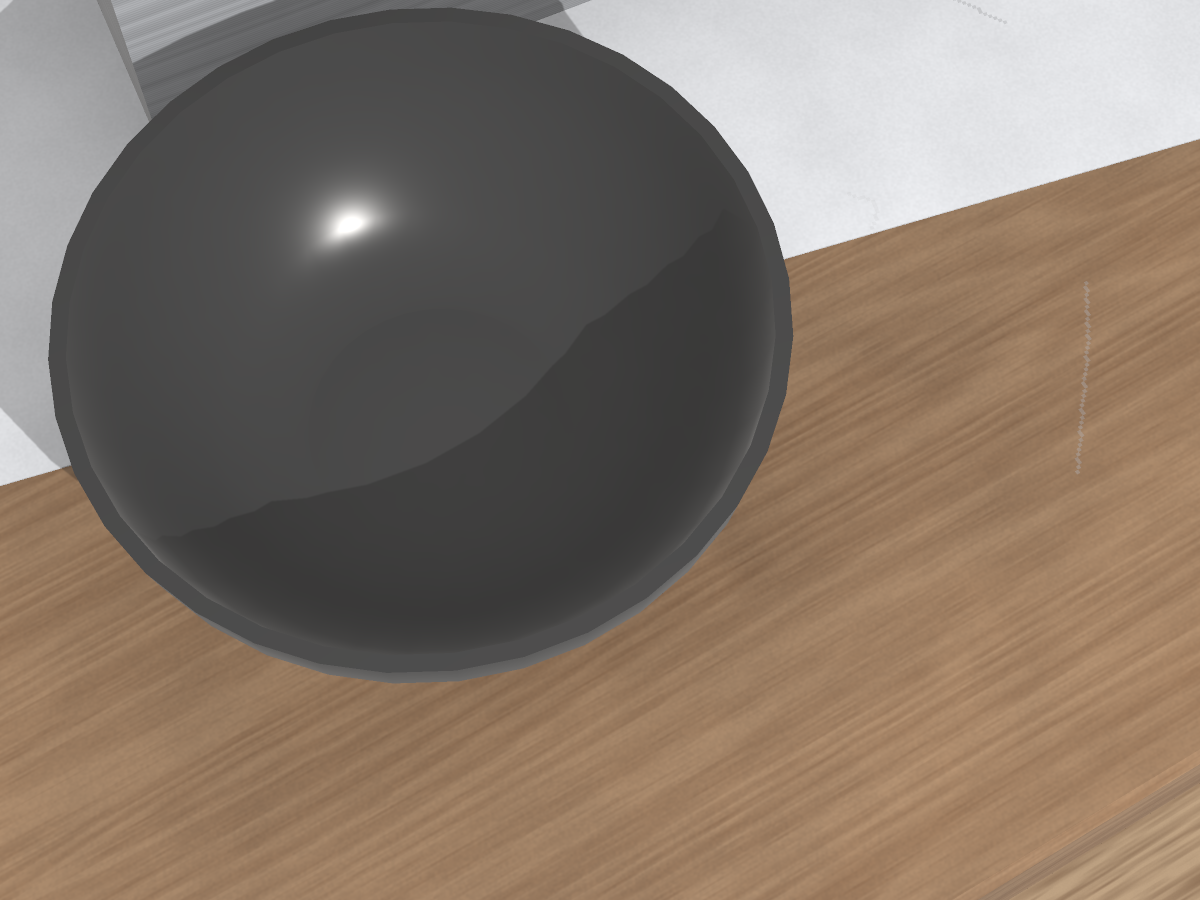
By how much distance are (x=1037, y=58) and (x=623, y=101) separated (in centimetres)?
10.0

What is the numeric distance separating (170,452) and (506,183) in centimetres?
8.2

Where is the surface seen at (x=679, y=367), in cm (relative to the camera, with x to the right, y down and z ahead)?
(1.5, -1.5, 42.8)

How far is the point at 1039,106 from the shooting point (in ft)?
1.533

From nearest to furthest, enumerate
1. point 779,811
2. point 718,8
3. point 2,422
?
point 779,811, point 2,422, point 718,8

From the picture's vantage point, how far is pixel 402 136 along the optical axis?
439mm

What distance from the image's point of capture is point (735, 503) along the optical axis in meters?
0.381

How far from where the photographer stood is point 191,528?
1.345 ft

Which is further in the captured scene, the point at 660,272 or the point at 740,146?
the point at 740,146

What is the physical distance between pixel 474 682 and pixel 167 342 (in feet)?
0.276

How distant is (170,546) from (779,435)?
0.383 feet

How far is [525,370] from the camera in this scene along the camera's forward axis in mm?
439

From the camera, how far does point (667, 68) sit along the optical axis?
0.471 meters

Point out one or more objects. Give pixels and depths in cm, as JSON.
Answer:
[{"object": "bowl", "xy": [421, 344], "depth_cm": 44.2}]

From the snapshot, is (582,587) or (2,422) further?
(2,422)

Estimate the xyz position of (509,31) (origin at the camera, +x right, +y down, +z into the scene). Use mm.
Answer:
(-16, -76, 419)

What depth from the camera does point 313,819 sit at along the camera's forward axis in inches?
16.10

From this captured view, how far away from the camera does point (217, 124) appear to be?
421mm
